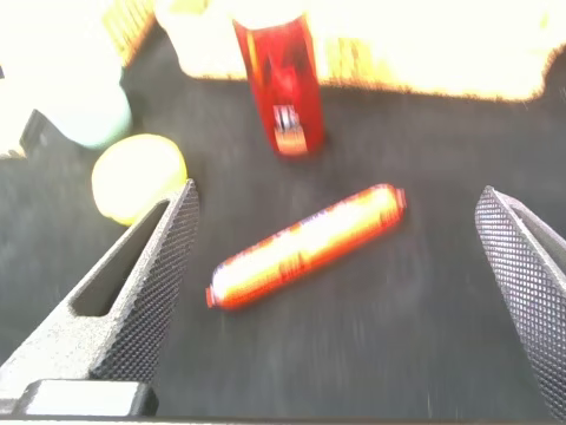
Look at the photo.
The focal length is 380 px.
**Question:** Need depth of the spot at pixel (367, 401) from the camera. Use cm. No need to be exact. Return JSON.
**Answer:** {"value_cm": 25}

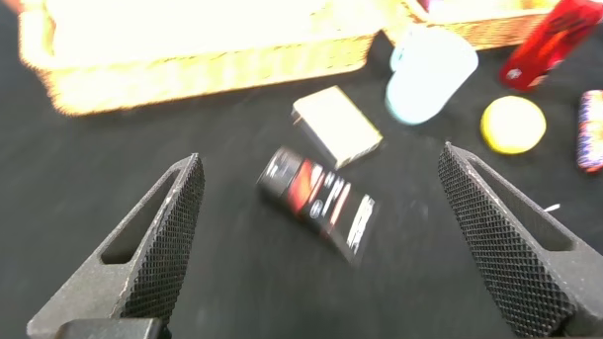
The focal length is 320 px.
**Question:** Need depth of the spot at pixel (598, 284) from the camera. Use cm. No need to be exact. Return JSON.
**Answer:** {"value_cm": 7}

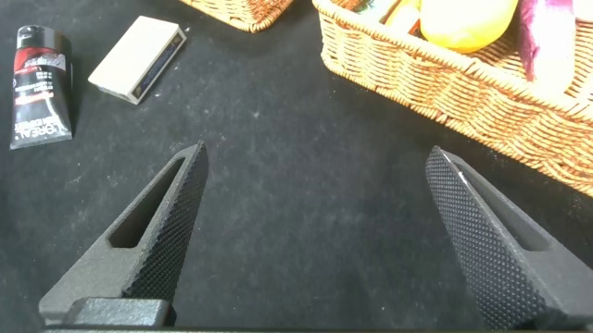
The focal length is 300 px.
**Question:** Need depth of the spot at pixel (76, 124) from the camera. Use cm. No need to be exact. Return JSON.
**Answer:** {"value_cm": 32}

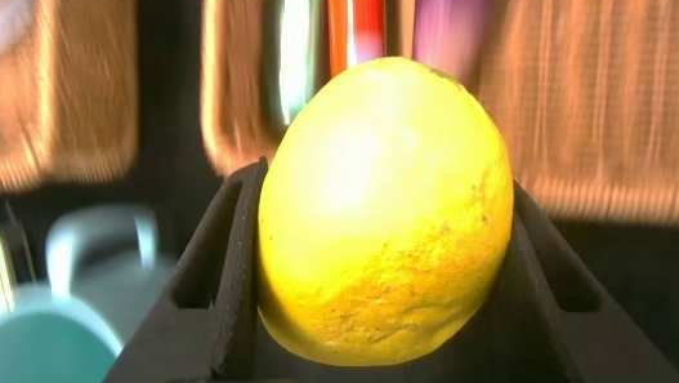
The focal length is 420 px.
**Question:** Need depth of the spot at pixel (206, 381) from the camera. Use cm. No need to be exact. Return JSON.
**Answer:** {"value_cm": 7}

